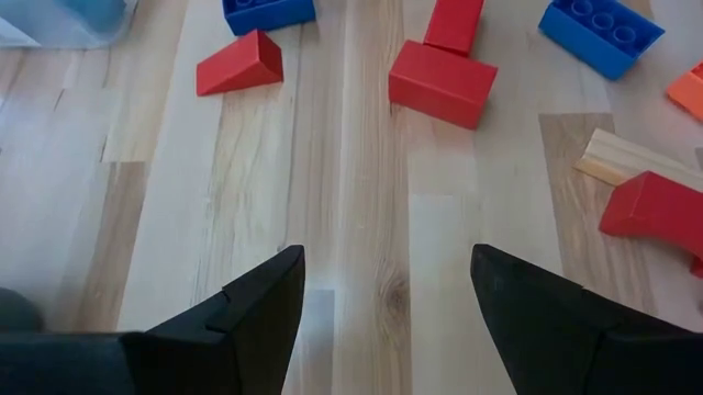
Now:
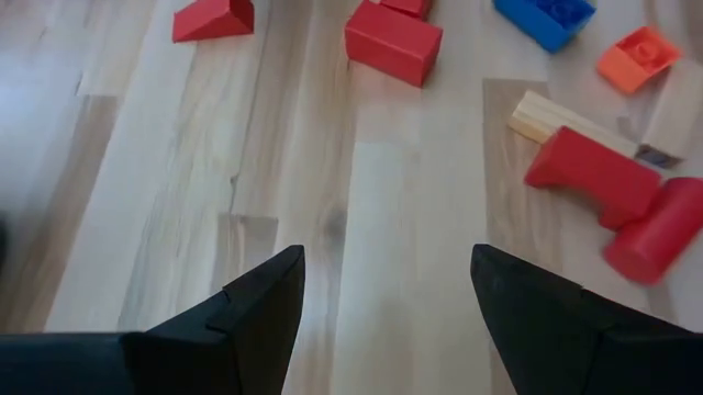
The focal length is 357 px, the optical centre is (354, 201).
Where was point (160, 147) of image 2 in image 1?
[197, 215]
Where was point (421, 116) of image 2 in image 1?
[477, 162]
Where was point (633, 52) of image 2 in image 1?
out of view
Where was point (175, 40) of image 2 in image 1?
[199, 94]
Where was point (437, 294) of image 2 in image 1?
hidden
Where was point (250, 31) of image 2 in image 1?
[280, 78]
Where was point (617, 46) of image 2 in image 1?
[692, 72]
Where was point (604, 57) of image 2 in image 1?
[676, 84]
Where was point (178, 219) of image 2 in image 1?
hidden
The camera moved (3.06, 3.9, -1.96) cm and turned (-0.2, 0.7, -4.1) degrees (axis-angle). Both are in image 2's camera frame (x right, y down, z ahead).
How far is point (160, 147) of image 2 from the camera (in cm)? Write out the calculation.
In image 1: (197, 215)
Lens distortion: small
Corrected for the turn = (197, 215) rotated by (0.2, -0.7, 4.1) degrees = (191, 202)
Disparity in y = 202 - 147 = 55 px
Pixels from centre = 202 - 201 = 1 px
Depth = (focal length × move down - pixels from centre × move ahead) / disparity = (357 × 3.9 - 1 × (-1.96)) / 55 = (1392.3 - (-1.96)) / 55 = 1394.26 / 55 = 25.4 cm
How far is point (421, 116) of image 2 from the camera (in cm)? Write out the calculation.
In image 1: (477, 162)
Lens distortion: small
Corrected for the turn = (477, 162) rotated by (0.2, -0.7, 4.1) degrees = (475, 170)
Disparity in x = 475 - 421 = 54 px
Pixels from centre = 475 - 354 = 121 px
Depth = (focal length × move right - pixels from centre × move ahead) / disparity = (357 × 3.06 - 121 × (-1.96)) / 54 = (1092.42 - (-237.16)) / 54 = 1329.58 / 54 = 24.6 cm
